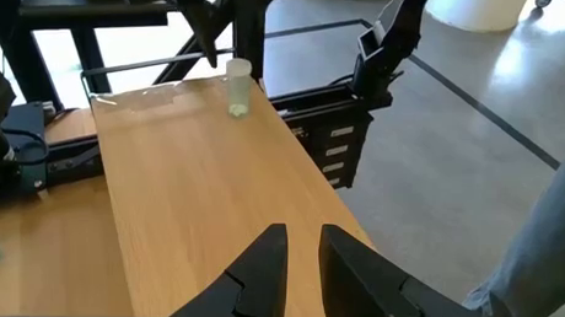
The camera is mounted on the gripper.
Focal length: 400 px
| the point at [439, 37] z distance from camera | 297.4 cm |
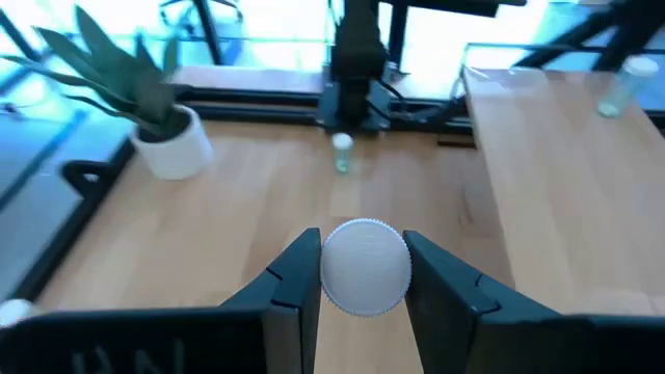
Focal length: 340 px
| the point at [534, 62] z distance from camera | 46.4 cm |
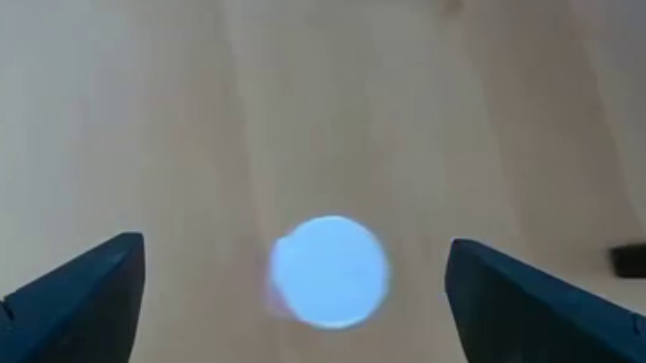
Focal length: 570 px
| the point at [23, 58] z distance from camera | 19.2 cm |
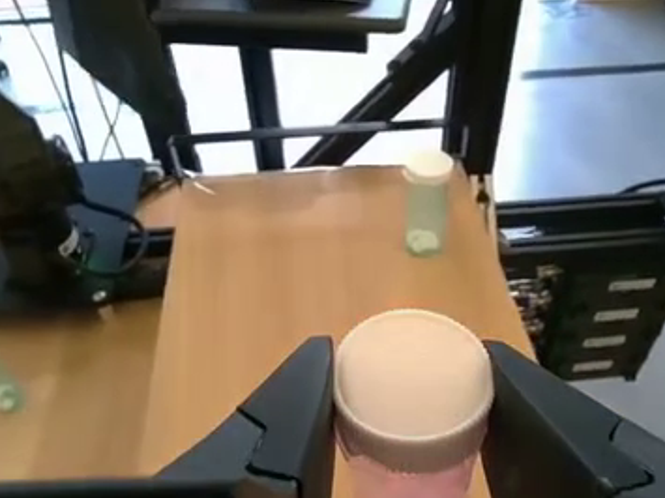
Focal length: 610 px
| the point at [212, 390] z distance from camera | 30.2 cm |
